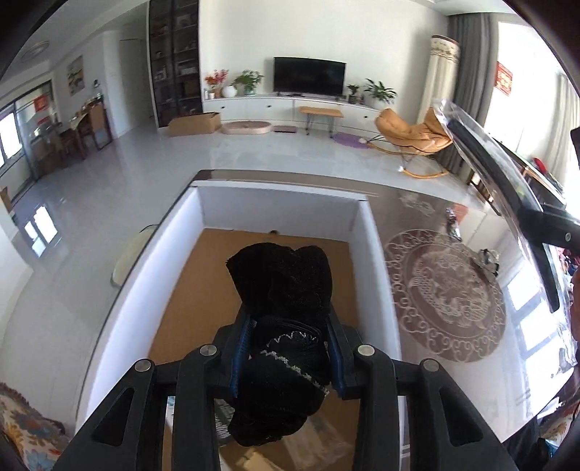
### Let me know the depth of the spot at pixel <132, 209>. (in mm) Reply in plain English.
From the viewpoint of this photo, the spot at pixel <132, 209> is 1402 millimetres away.

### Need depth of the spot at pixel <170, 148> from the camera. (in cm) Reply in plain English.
Looking through the camera, the spot at pixel <170, 148> is about 218.6 centimetres away.

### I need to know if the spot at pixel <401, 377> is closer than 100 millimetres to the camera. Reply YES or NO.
YES.

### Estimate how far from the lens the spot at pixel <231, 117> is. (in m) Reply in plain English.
The distance from the camera to the spot at pixel <231, 117> is 2.494 metres.

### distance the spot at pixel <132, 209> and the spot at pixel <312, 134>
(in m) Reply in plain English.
As the crow flies, the spot at pixel <132, 209> to the spot at pixel <312, 134> is 2.073 metres.

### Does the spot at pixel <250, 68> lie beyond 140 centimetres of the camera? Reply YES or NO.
YES.

